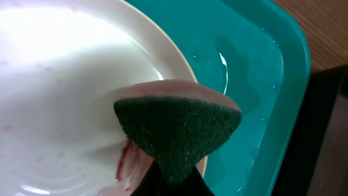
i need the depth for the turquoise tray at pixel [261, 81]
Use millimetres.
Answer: About 159 millimeters.
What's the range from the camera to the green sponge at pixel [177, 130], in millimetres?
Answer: About 69 millimeters.
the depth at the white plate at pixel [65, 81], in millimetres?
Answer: About 110 millimeters.
